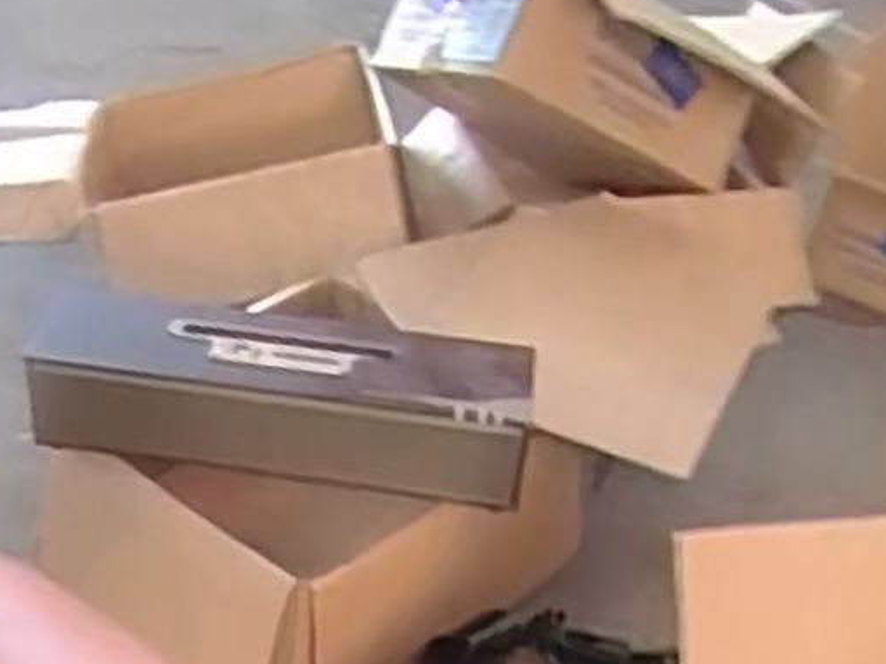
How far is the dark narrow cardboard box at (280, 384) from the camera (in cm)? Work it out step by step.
Edges: (24, 361), (528, 431)
Actual span ~ 38.3 cm
Span in the image = sqrt((528 - 24)**2 + (431 - 361)**2) = 509 px
Focal length ~ 1300 px
Depth = focal length * actual span / span in the image = 1300 * 38.3 / 509 = 97.8 cm
